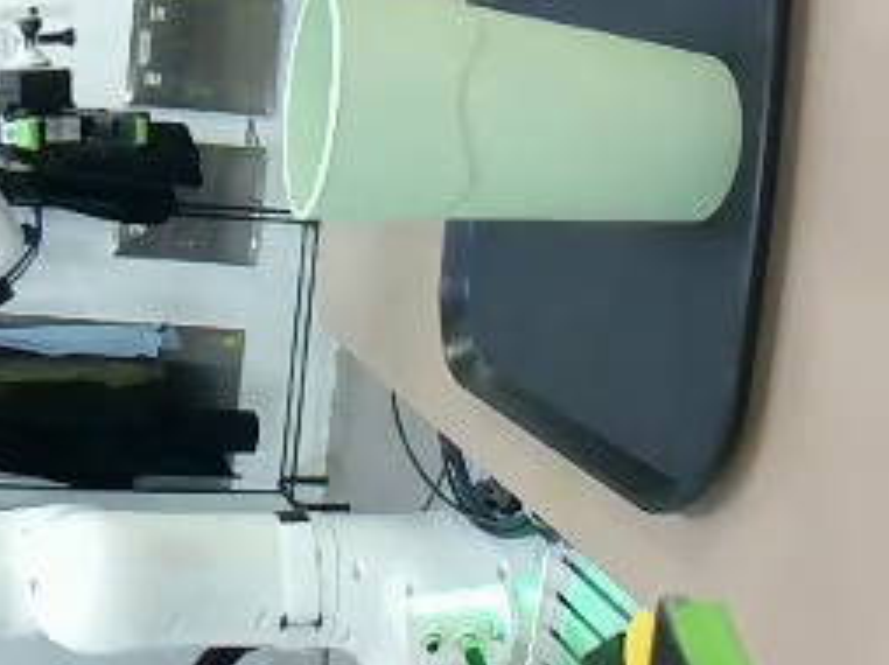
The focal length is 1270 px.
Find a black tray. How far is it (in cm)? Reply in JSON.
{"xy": [603, 334], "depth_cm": 55.9}
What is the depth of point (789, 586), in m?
0.399
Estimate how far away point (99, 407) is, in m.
4.063
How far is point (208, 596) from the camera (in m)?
0.930
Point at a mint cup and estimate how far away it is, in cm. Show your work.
Location: (425, 106)
Edges: (512, 15), (512, 218)
Size in the image = 218 - 15 = 203 px
Actual size: about 7.2 cm
Distance from the camera = focal length * actual size / size in the image = 1270 * 7.2 / 203 = 45.0 cm
